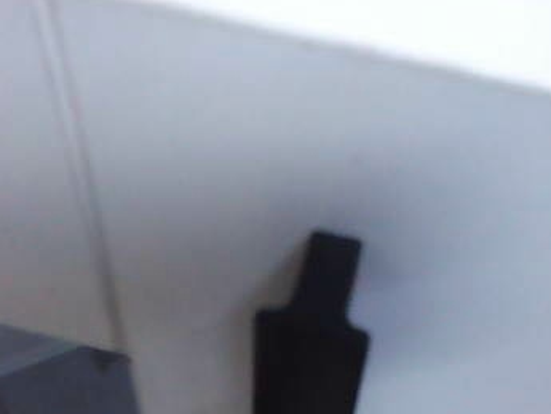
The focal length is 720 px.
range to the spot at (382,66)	87mm
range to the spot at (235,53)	91mm
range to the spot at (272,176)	105mm
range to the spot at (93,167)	111mm
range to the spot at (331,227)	107mm
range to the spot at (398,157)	97mm
